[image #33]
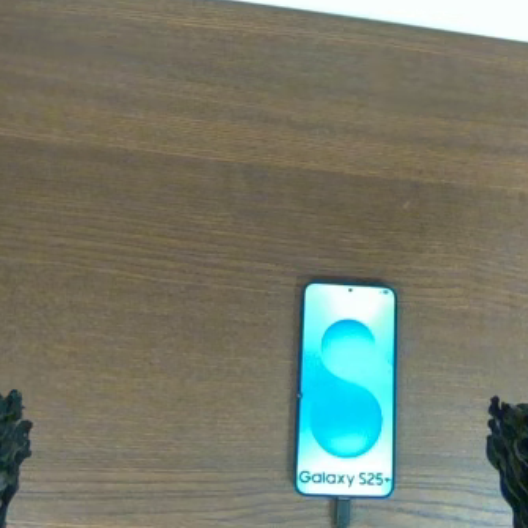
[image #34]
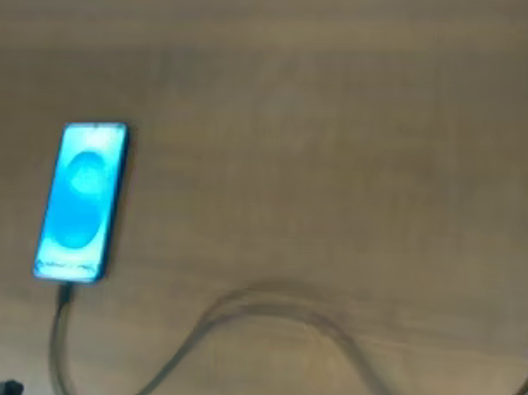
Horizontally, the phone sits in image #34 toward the left.
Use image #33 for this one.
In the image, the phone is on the right.
